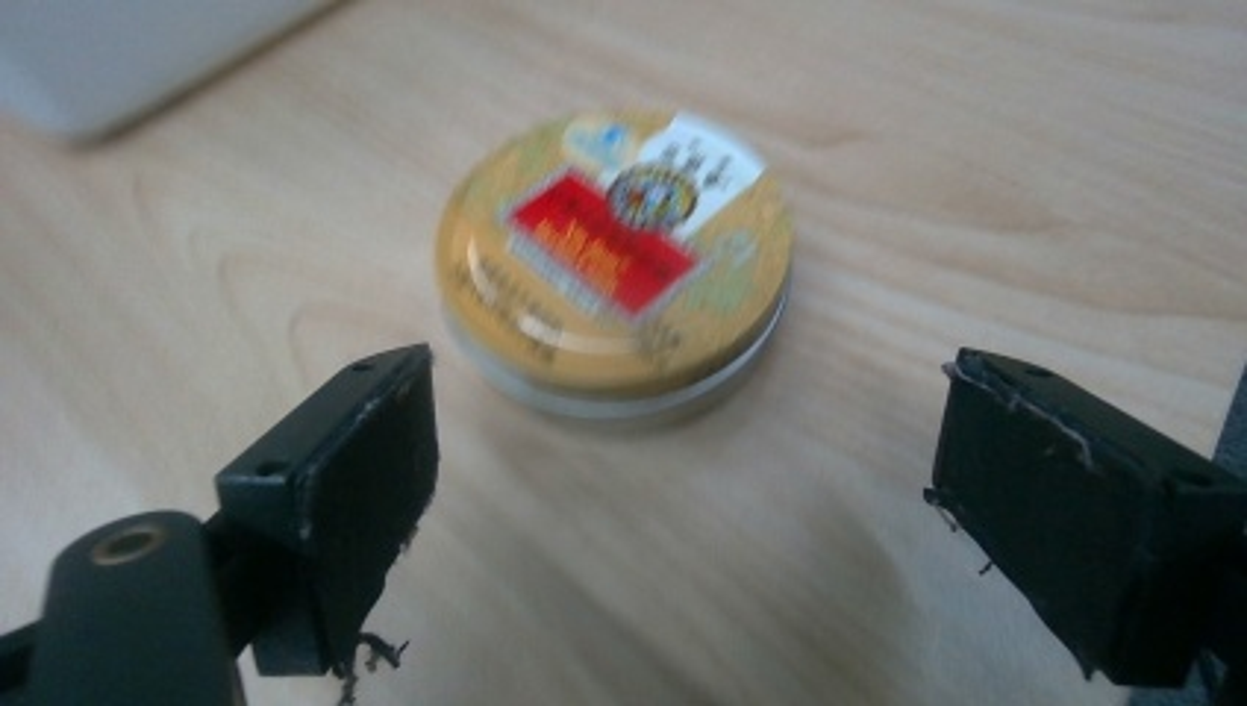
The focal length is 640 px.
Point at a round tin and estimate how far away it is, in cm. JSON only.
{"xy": [616, 233], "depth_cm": 12.3}
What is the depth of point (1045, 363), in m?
0.130
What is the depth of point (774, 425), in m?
0.125
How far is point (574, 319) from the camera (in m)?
0.113
